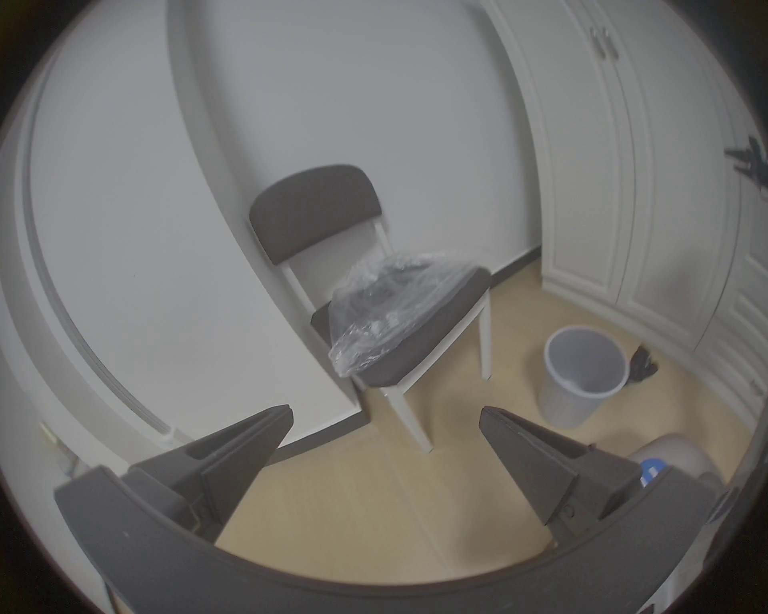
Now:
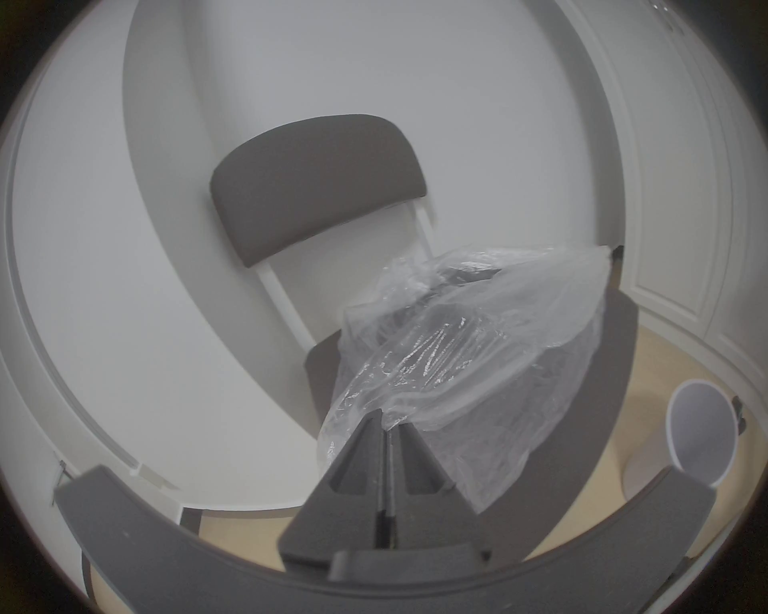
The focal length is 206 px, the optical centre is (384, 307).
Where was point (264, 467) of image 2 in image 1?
[283, 396]
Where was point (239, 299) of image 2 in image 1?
[274, 284]
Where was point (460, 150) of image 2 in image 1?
[406, 179]
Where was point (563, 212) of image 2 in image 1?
[492, 214]
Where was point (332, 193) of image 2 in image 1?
[323, 220]
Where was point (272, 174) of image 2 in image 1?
[288, 210]
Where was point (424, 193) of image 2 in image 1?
[380, 214]
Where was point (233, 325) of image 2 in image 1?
[276, 297]
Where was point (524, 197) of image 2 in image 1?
[457, 207]
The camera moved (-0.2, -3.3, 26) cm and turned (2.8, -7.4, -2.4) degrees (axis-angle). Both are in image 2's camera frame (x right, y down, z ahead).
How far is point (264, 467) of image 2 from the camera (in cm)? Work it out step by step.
Same point in image 1: (283, 396)
Lens distortion: too large to triangulate
Estimated depth ~ 30.2 cm
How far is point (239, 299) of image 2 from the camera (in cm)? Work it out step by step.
Same point in image 1: (274, 284)
Lens distortion: too large to triangulate
Estimated depth ~ 25.8 cm
